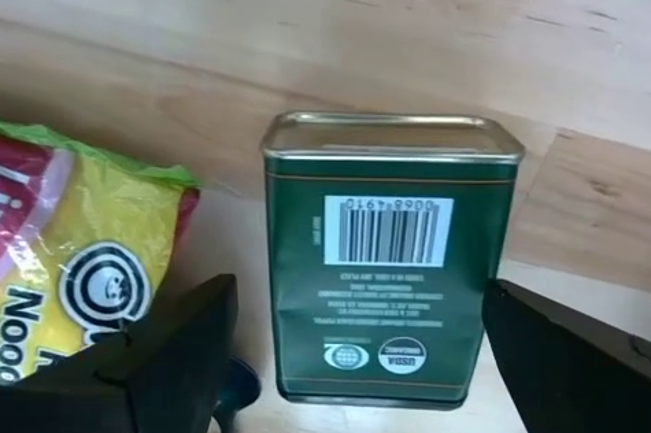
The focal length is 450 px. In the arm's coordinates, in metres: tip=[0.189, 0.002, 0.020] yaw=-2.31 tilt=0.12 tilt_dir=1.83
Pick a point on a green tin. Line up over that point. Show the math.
Green tin: pixel (383, 256)
Going straight down, the gripper lands at: (363, 281)
Offset right in the image ≈ 0.004 m
Offset up in the image ≈ 0.008 m
Image right, in the arm's axes = (cos(yaw), sin(yaw)) = (cos(-2.31), sin(-2.31)) = (-0.674, -0.739)
Image up, in the arm's axes = (-sin(yaw), cos(yaw)) = (0.739, -0.674)
Move = offset right · image right + offset up · image up = 0.004 · (-0.674, -0.739) + 0.008 · (0.739, -0.674) = (0.003, -0.008) m
Goal = tip + move = (0.189, 0.002) + (0.003, -0.008) = (0.192, -0.006) m
Distance to move = √(0.003² + (-0.008)²) = 0.009 m
Lined up already (within 0.02 m)? 0.009 < 0.02, so yes
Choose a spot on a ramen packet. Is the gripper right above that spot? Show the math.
Ramen packet: pixel (13, 239)
Going straight down, the gripper lands at: (363, 281)
Offset right in the image ≈ -0.091 m
Offset up in the image ≈ 0.009 m
Image right, in the arm's axes = (cos(yaw), sin(yaw)) = (cos(-2.31), sin(-2.31)) = (-0.674, -0.739)
Image up, in the arm's axes = (-sin(yaw), cos(yaw)) = (0.739, -0.674)
Move = offset right · image right + offset up · image up = -0.091 · (-0.674, -0.739) + 0.009 · (0.739, -0.674) = (0.068, 0.061) m
Goal = tip + move = (0.189, 0.002) + (0.068, 0.061) = (0.257, 0.063) m
Distance to move = √(0.068² + 0.061²) = 0.091 m
Lined up (within 0.02 m)? 0.091 ≥ 0.02, so no
